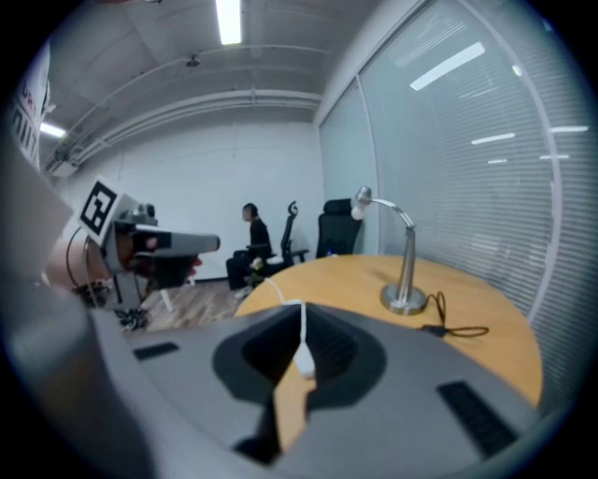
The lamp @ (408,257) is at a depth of 34.4 cm.
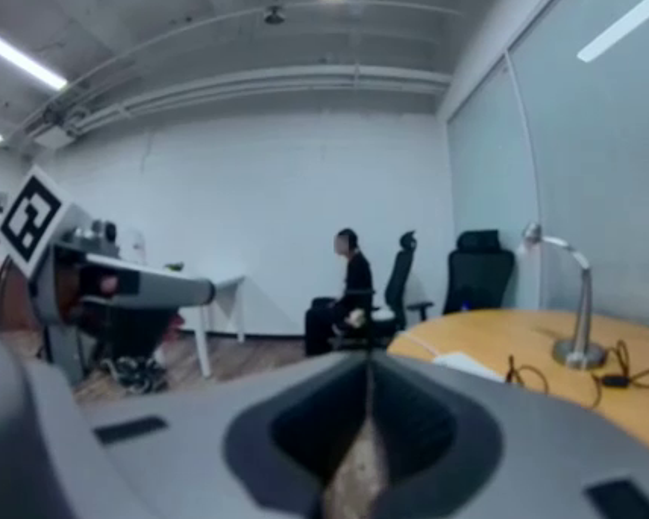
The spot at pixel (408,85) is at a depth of 184.2 cm.
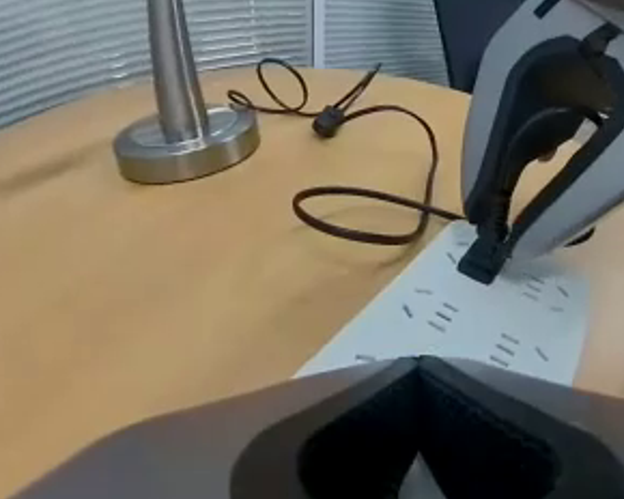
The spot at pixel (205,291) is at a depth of 19.1 cm.
